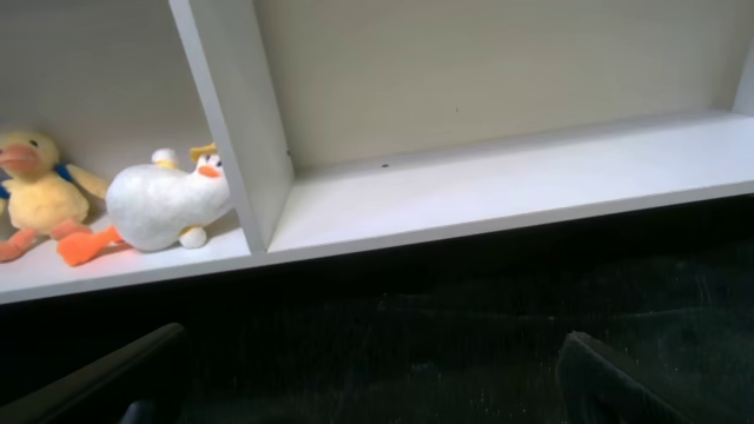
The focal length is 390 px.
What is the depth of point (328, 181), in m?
0.44
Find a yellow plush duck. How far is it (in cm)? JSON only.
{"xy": [45, 201], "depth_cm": 39.2}
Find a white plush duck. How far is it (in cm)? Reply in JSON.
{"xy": [166, 201], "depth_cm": 33.5}
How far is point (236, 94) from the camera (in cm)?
30.7
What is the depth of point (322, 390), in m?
0.30
